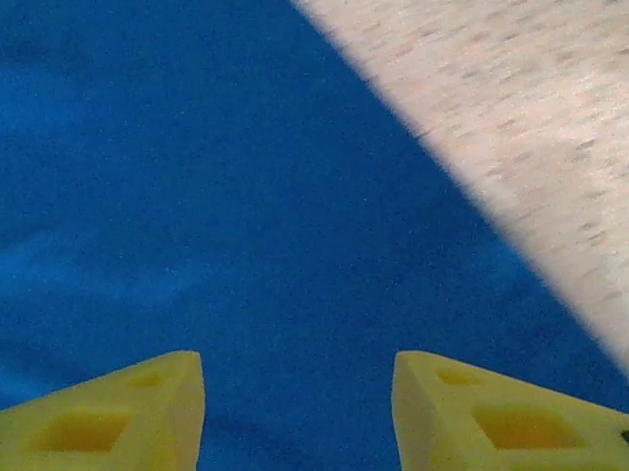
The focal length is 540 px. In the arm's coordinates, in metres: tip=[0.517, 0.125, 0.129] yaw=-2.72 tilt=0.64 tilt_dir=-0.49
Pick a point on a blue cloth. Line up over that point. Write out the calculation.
Blue cloth: at (155, 170)
Where the gripper would land: (424, 283)
Error right in the picture ≈ -0.121 m
Error up in the picture ≈ 0.045 m
Picture right, in the arm's axes = (cos(yaw), sin(yaw)) = (cos(-2.72), sin(-2.72)) = (-0.912, -0.409)
Picture up, in the arm's axes = (-sin(yaw), cos(yaw)) = (0.409, -0.912)
Move = error right × picture right + error up × picture up = -0.121 × (-0.912, -0.409) + 0.045 × (0.409, -0.912) = (0.129, 0.008) m
New position = tip + move = (0.517, 0.125) + (0.129, 0.008) = (0.646, 0.133) m
Length of the move = √(0.129² + 0.008²) = 0.129 m
Lined up already (within 0.02 m)? 0.129 ≥ 0.02, so no
